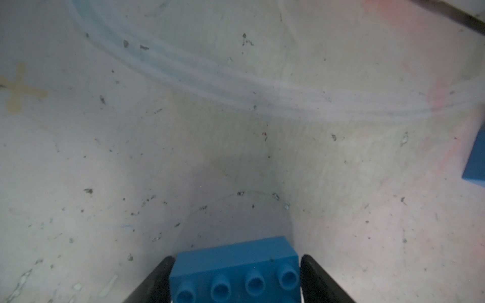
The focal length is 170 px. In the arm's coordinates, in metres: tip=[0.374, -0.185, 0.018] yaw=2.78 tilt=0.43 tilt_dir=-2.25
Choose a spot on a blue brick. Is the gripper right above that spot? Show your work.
Blue brick: at (236, 272)
Going straight down, the gripper lands at: (237, 258)
Gap right in the picture ≈ -0.003 m
Gap up in the picture ≈ 0.001 m
Picture right, in the arm's axes = (cos(yaw), sin(yaw)) = (cos(2.78), sin(2.78)) = (-0.935, 0.354)
Picture up, in the arm's axes = (-sin(yaw), cos(yaw)) = (-0.354, -0.935)
Move = gap right × picture right + gap up × picture up = -0.003 × (-0.935, 0.354) + 0.001 × (-0.354, -0.935) = (0.002, -0.002) m
New position = tip + move = (0.374, -0.185) + (0.002, -0.002) = (0.376, -0.187) m
Length of the move = √(0.002² + (-0.002)²) = 0.003 m
Lined up (within 0.02 m)? 0.003 < 0.02, so yes
